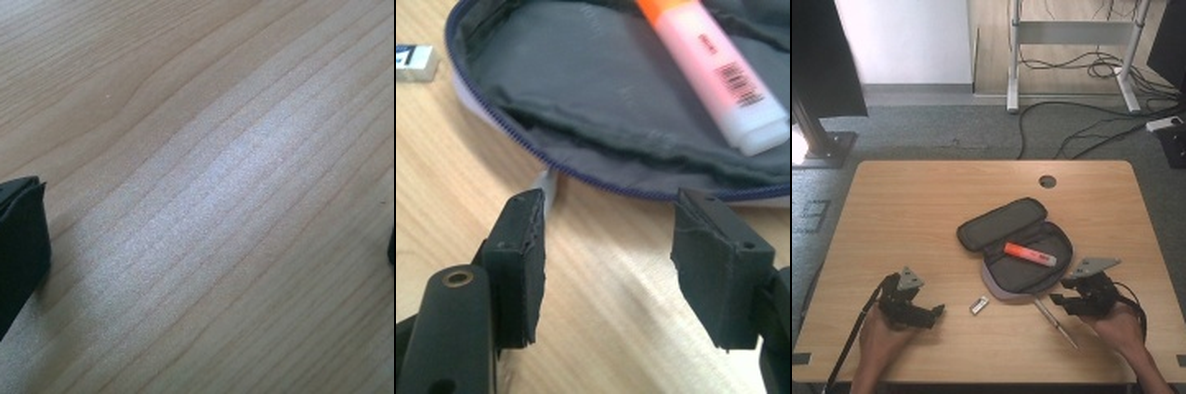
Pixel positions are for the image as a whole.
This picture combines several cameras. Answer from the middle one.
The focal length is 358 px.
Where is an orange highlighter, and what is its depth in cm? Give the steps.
Position in the image: (713, 69)
Edges: (693, 82), (737, 53)
Size in the image = √((737 - 693)² + (82 - 53)²) = 53 px
Physical size ≈ 2.4 cm
Depth = focal length · physical size / size in the image = 358 · 2.4 / 53 = 16.2 cm
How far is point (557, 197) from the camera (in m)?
0.162
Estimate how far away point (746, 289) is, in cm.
7.2
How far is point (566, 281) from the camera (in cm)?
14.5
